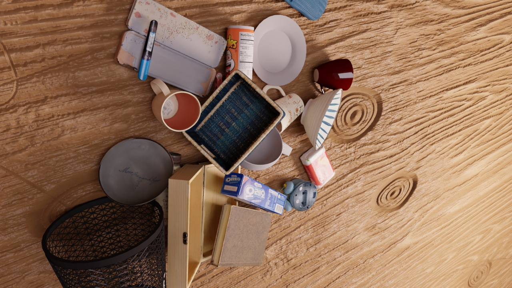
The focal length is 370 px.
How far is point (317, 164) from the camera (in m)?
1.061
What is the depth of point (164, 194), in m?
0.809
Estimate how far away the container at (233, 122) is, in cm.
81.0
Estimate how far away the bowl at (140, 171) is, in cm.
77.8
